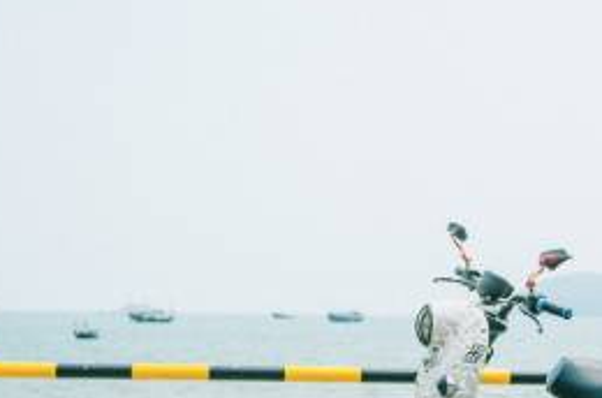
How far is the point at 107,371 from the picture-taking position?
7.02m

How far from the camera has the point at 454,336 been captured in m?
5.99

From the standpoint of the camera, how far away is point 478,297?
6.14 m

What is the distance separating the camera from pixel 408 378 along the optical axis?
267 inches

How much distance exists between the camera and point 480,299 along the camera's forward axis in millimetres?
6126

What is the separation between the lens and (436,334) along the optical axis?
5.95 metres

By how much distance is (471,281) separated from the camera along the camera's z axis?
6151 millimetres
